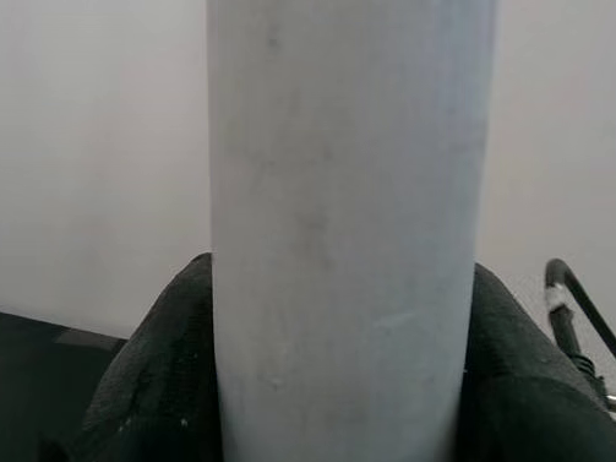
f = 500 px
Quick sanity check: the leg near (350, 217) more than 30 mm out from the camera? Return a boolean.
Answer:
true
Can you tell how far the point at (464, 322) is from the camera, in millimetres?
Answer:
65 mm
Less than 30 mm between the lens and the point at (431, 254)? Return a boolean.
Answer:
false
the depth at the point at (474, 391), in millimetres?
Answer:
63 mm
